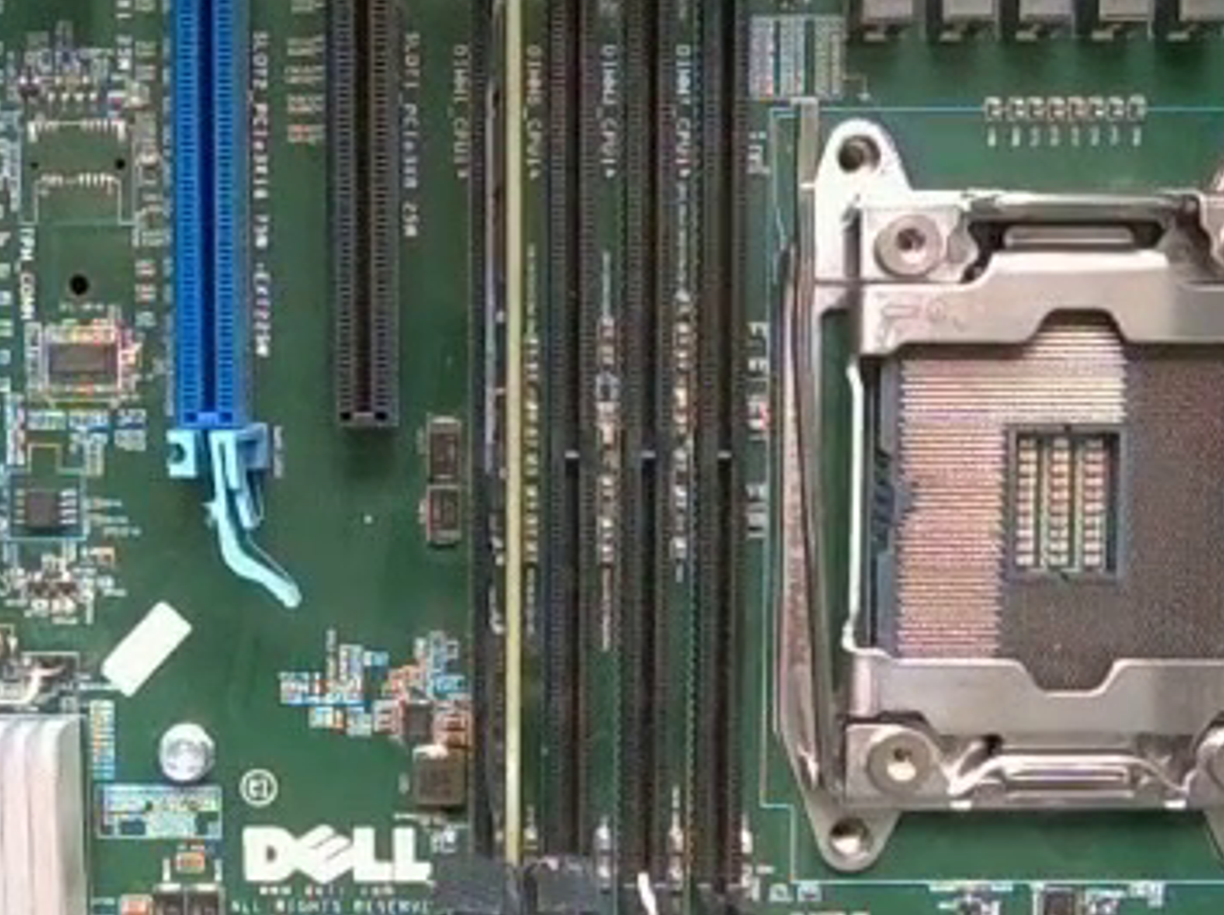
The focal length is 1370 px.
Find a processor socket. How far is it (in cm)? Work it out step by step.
Location: (1062, 604)
Edges: (1066, 195), (1066, 809)
Span in the image = 809 - 195 = 614 px
Real span ≈ 8.3 cm
Depth = focal length × real span / span in the image = 1370 × 8.3 / 614 = 18.5 cm
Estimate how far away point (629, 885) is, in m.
0.186
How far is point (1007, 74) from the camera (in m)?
0.184
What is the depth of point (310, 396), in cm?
18.9
